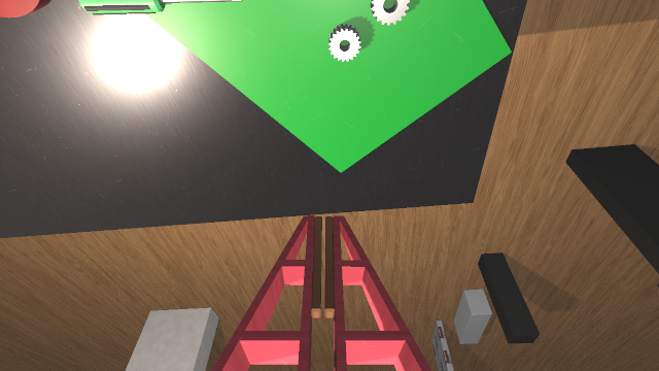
<question>Operator check: the gear at (347, 48) left or right of TCP? Tell me briefly.</question>
<answer>Right, no doubt.</answer>
<question>Operator check: the gear at (388, 12) left or right of TCP? Tell me briefly.</question>
<answer>Right, no doubt.</answer>
<question>Operator check: point (277, 108) left or right of TCP? Tell me briefly.</question>
<answer>Left, no doubt.</answer>
<question>Operator check: point (435, 121) left or right of TCP? Tell me briefly.</question>
<answer>Right, no doubt.</answer>
<question>Operator check: point (159, 40) left or right of TCP? Tell me briefly.</question>
<answer>Left, no doubt.</answer>
<question>After a 50 centimeters push forward along its pointing axis, is the end effector still shy of the gear at (347, 48)? Reply YES or NO.</question>
<answer>NO</answer>
<question>What forward distance along the approach axis separates the fingertips from point (277, 108) (cm)? Tell me briefly.</question>
<answer>30.3 centimeters ahead.</answer>
